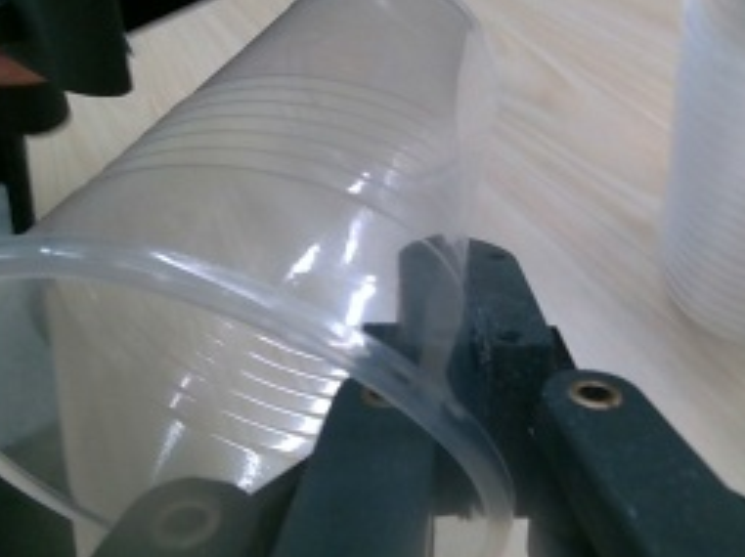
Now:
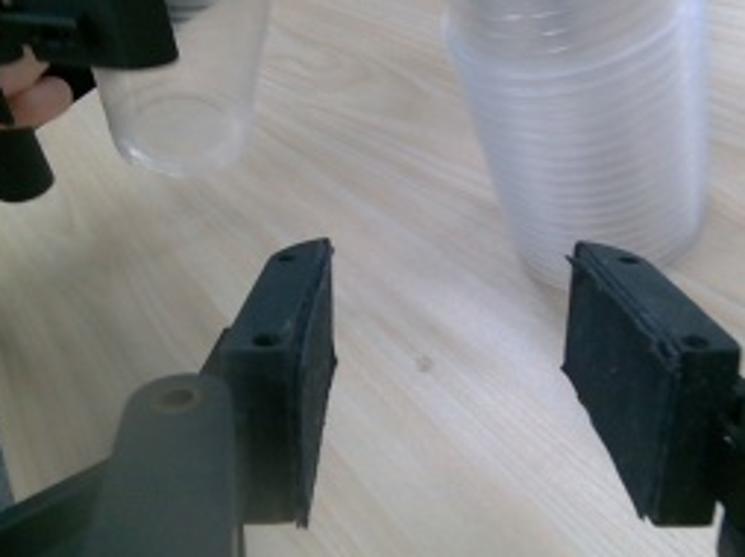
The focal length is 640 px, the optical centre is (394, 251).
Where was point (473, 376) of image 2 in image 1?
hidden
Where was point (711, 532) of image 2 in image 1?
out of view
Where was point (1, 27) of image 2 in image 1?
moved
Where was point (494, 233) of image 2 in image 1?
[638, 253]
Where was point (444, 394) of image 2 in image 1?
hidden
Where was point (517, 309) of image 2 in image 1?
[660, 345]
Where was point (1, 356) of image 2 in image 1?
hidden
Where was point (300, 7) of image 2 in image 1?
out of view
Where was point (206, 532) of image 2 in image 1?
on the gripper
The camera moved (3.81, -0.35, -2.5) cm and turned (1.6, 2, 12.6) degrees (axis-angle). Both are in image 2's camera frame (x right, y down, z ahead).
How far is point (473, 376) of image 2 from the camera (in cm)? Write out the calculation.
Same point in image 1: hidden, so can't triangulate
Estimated depth ≈ 21.6 cm
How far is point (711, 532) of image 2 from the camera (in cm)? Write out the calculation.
Same point in image 1: out of view, so can't triangulate
Estimated depth ≈ 16.2 cm
